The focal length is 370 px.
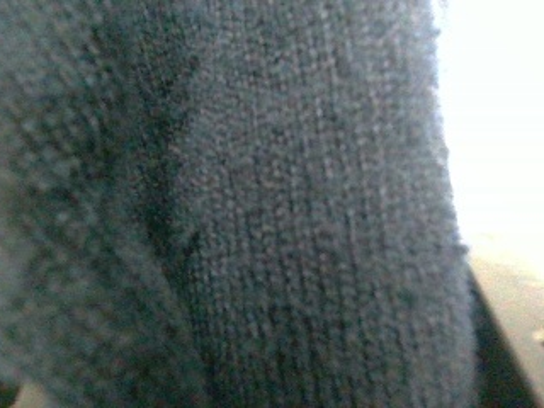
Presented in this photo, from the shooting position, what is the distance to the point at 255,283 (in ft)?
0.181

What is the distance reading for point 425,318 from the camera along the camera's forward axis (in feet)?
0.179

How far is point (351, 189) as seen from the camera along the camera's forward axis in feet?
0.174

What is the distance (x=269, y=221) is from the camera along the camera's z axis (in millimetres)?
54

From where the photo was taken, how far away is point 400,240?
0.054m

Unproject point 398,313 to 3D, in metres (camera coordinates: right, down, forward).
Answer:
(0.018, 0.016, 0.054)

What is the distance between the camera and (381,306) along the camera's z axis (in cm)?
5.4

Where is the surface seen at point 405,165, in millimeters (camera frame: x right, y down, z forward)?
(19, -6, 54)

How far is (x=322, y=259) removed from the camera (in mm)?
53

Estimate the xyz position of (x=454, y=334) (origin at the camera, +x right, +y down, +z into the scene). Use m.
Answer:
(0.027, 0.019, 0.056)

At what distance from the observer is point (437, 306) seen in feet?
0.179

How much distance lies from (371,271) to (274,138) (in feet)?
0.077

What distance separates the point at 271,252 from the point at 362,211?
1.4 cm

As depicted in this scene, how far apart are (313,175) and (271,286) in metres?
0.017

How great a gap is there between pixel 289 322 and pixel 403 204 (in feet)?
0.078

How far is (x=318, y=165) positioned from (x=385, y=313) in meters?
0.023

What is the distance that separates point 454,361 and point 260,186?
39mm

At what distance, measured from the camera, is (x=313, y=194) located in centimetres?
5.3
